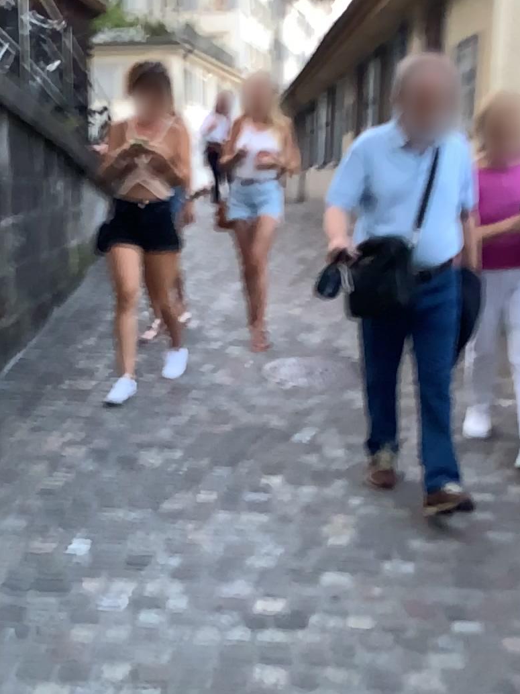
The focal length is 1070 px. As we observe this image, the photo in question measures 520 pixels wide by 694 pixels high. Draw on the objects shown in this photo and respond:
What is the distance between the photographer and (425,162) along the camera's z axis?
3794mm

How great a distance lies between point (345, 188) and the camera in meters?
3.89

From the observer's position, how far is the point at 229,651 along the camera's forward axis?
274cm

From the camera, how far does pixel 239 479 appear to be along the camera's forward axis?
403 cm

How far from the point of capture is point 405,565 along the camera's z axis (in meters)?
3.34

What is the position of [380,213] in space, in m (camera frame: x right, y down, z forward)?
(0.42, -0.47, 3.79)

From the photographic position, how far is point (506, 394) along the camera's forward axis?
14.6ft

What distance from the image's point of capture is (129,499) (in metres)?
3.77

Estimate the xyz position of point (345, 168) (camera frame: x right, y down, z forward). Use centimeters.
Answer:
(31, -65, 392)

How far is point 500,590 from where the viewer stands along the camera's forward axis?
10.5 feet

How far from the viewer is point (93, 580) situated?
3100 mm
